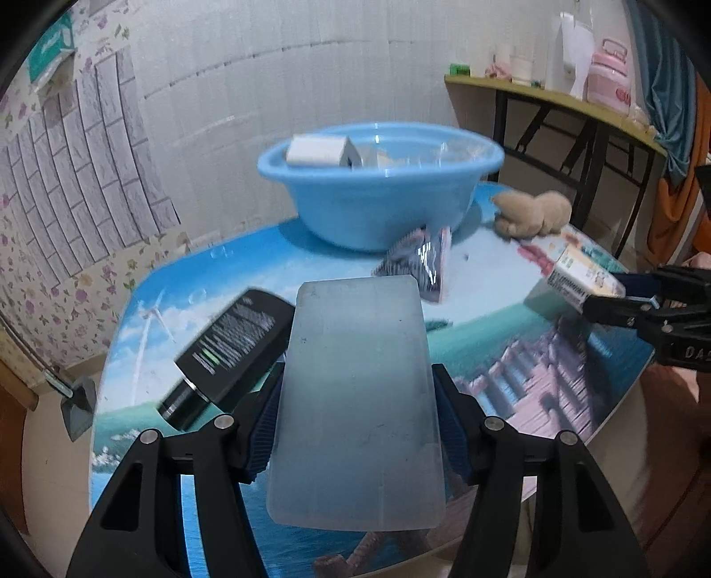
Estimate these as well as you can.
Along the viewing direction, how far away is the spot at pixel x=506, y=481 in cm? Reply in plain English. The depth is 4.9 cm.
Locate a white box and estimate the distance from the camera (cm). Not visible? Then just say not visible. x=318, y=150, 17.0 cm
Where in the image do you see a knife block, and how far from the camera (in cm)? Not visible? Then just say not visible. not visible
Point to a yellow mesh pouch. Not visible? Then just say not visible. not visible
